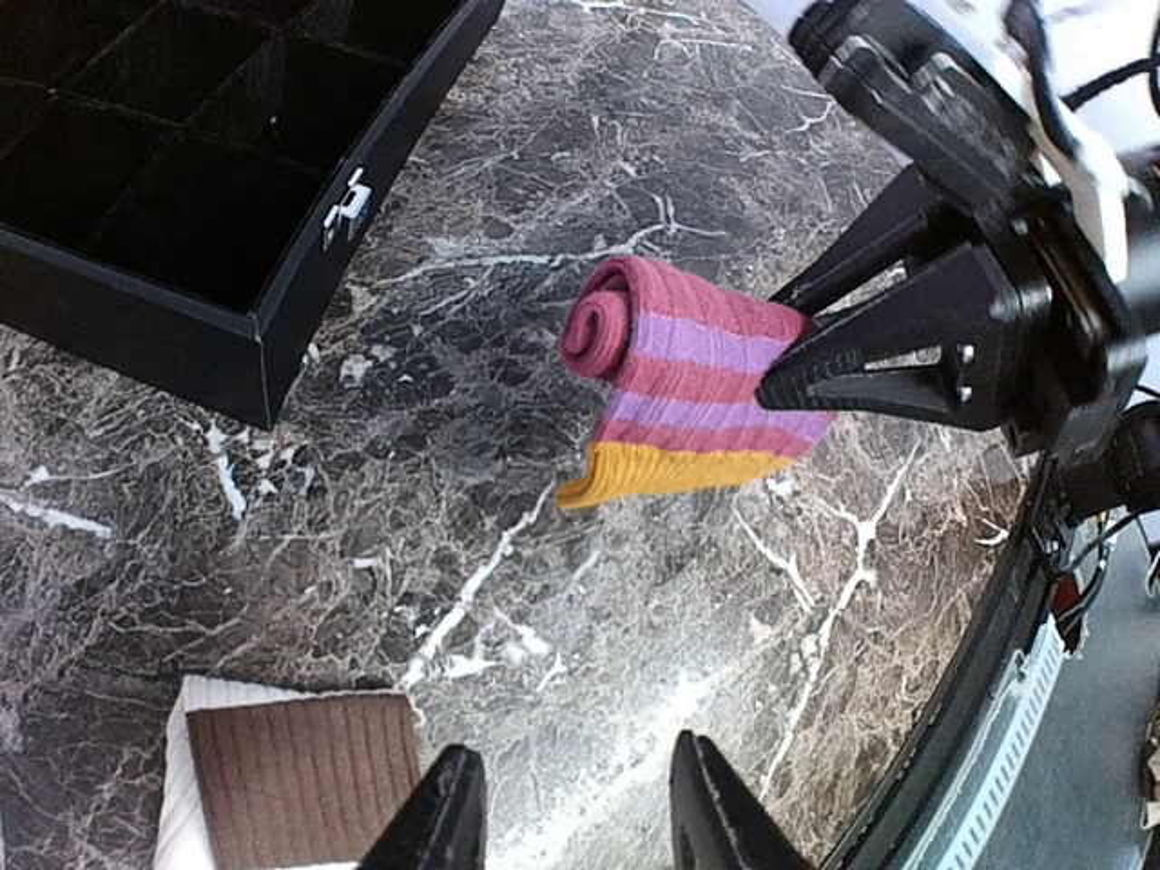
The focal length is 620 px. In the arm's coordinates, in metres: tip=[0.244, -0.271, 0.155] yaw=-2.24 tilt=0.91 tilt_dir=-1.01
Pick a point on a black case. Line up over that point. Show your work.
Black case: at (203, 153)
Where the gripper would land: (421, 723)
Gap right in the image ≈ -0.122 m
Gap up in the image ≈ 0.203 m
Image right, in the arm's axes = (cos(yaw), sin(yaw)) = (cos(-2.24), sin(-2.24)) = (-0.620, -0.784)
Image up, in the arm's axes = (-sin(yaw), cos(yaw)) = (0.784, -0.620)
Move = gap right × image right + gap up × image up = -0.122 × (-0.620, -0.784) + 0.203 × (0.784, -0.620) = (0.235, -0.030) m
Target = tip + move = (0.244, -0.271) + (0.235, -0.030) = (0.479, -0.301) m
Length of the move = √(0.235² + (-0.030)²) = 0.237 m
Lined up before the move (within 0.02 m)? 0.237 ≥ 0.02, so no
